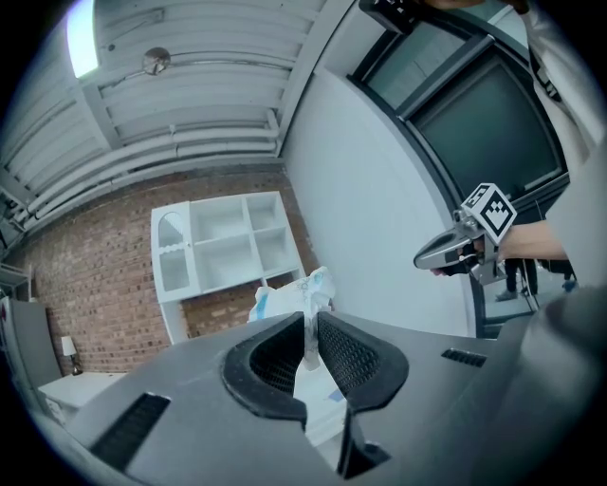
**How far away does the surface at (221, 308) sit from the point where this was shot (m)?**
About 1.003 m

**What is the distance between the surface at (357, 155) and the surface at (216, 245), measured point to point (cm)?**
About 119.5 cm

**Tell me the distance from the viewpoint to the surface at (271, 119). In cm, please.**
About 123.4 cm

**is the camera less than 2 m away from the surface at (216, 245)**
Yes

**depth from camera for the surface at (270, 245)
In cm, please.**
About 127.7 cm

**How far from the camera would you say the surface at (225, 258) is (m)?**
About 1.078 m

